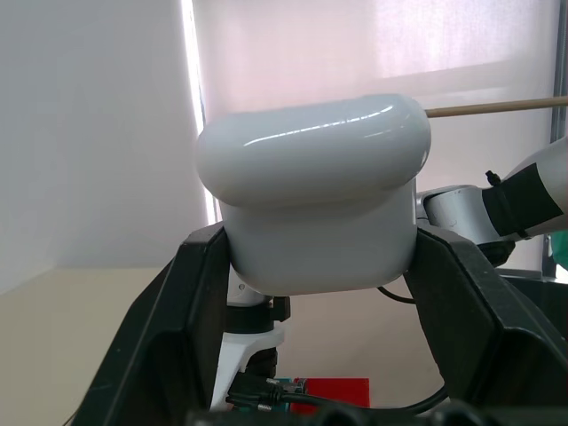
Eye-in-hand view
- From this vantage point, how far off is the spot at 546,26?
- 94.0 centimetres, roughly.
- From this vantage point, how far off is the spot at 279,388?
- 26.5 centimetres, roughly.
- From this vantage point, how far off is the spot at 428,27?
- 98.2 centimetres, roughly.
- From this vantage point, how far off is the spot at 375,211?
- 8.4 centimetres, roughly.
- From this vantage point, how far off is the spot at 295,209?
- 8.4 centimetres, roughly.
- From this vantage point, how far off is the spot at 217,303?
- 8.2 centimetres, roughly.
